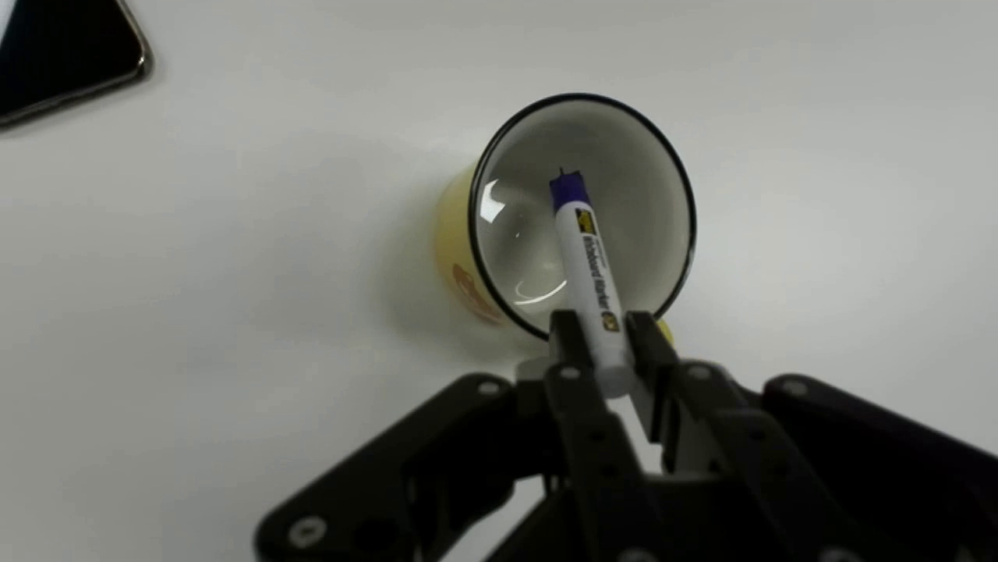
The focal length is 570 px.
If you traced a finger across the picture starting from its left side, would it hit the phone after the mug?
no
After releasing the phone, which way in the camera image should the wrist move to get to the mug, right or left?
right
